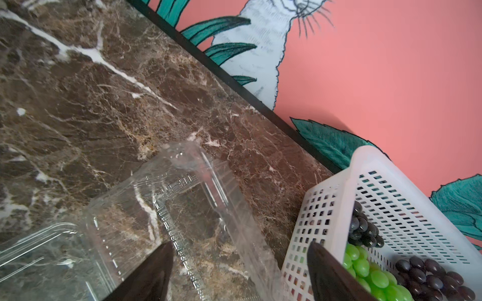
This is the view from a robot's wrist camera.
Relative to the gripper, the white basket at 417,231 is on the right.
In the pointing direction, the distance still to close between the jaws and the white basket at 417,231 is 10.9cm.
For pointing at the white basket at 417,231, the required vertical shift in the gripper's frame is down.
